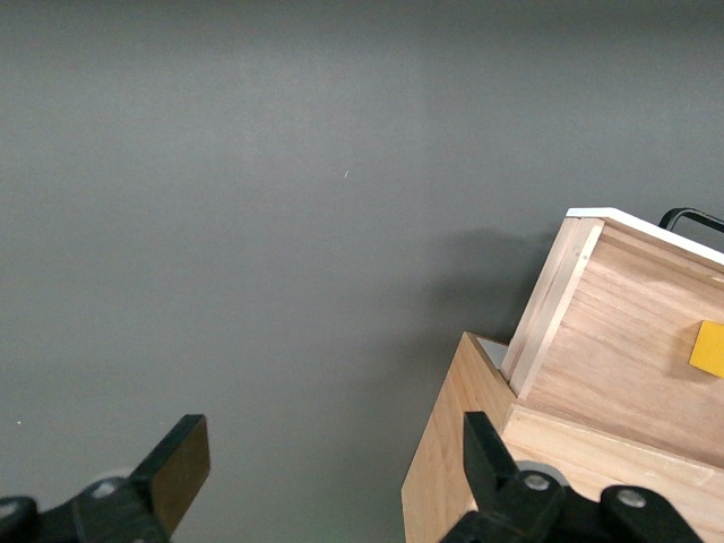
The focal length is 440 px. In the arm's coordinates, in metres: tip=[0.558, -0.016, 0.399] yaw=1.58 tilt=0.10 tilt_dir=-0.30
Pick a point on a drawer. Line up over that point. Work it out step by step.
Drawer: at (611, 328)
Where the gripper would land: (366, 268)
Gap right in the image ~ 0.255 m
Gap up in the image ~ -0.048 m
Image right, in the arm's axes = (cos(yaw), sin(yaw)) = (cos(1.58), sin(1.58)) = (-0.009, 1.000)
Image up, in the arm's axes = (-sin(yaw), cos(yaw)) = (-1.000, -0.009)
Move = gap right * image right + gap up * image up = 0.255 * (-0.009, 1.000) + (-0.048) * (-1.000, -0.009) = (0.046, 0.255) m
Goal = tip + move = (0.558, -0.016) + (0.046, 0.255) = (0.604, 0.239) m
Distance to move = sqrt(0.046**2 + 0.255**2) = 0.259 m
Lined up before the move (within 0.02 m)? 0.259 >= 0.02, so no
